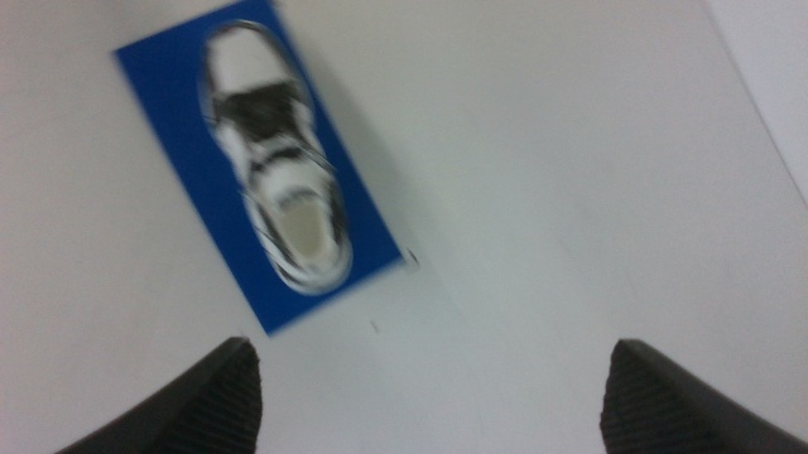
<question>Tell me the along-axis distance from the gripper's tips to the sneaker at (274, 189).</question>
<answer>188 millimetres</answer>
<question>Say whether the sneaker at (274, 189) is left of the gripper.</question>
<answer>yes</answer>
